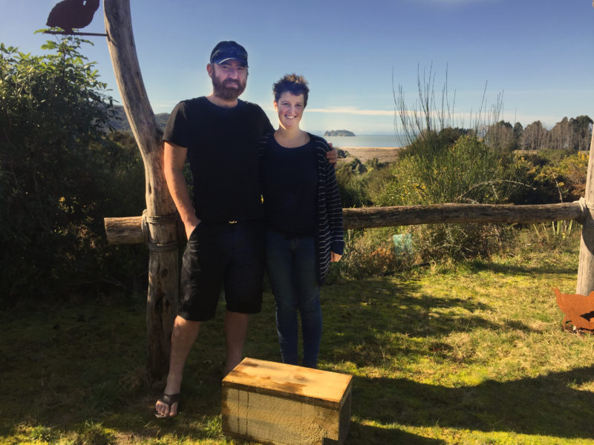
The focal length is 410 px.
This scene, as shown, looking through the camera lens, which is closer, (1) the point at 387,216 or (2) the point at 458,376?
(2) the point at 458,376

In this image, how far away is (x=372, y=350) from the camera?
386 centimetres

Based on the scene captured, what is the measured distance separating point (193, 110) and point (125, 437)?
6.80 ft

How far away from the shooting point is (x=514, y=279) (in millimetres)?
6039

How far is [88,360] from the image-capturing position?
143 inches

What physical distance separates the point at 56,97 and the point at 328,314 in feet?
13.0

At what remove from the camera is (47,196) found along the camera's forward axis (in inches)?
183

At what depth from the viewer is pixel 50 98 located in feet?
14.7

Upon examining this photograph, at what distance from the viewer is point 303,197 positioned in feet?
8.55

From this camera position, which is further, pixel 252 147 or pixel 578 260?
pixel 578 260

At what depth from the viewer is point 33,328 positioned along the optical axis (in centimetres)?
427

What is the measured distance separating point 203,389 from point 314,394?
1.23 metres

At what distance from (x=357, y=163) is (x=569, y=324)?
2224cm

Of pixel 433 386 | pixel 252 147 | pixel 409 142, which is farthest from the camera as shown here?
pixel 409 142

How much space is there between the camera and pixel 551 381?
131 inches

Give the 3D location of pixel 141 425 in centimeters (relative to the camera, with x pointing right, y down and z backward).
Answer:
(-101, 132, -266)

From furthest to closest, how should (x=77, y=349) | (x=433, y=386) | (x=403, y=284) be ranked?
(x=403, y=284), (x=77, y=349), (x=433, y=386)

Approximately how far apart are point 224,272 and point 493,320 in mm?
3396

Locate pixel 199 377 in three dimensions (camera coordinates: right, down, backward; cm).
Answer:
(-79, 125, -329)

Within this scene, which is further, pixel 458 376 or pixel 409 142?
pixel 409 142

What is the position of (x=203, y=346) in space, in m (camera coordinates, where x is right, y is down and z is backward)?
(-0.90, 1.20, -3.92)

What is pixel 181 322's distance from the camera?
2.73m

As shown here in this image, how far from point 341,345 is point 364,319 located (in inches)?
31.4
